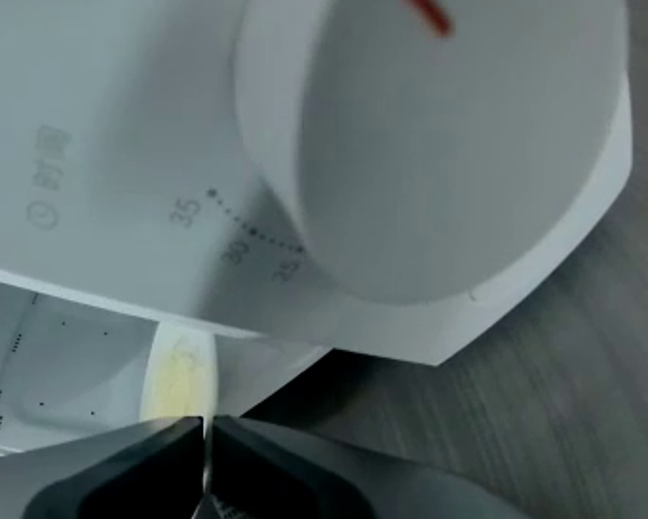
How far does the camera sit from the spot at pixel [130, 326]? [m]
0.357 metres
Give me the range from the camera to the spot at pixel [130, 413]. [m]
0.270 metres
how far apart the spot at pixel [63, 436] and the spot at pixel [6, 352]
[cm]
12.5 centimetres
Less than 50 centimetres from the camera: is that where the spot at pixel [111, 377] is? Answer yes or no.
yes
